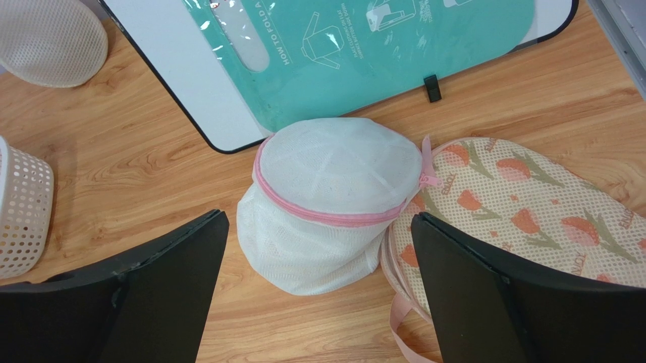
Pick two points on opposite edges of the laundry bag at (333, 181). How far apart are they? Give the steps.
Physical size ≈ 19.2 cm
Opposite edges: (270, 282), (372, 121)
Size in the image = √((372 − 270)² + (282 − 121)²) = 191 px
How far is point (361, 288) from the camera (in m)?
0.347
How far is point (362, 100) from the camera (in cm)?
36.7
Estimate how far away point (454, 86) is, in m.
0.365
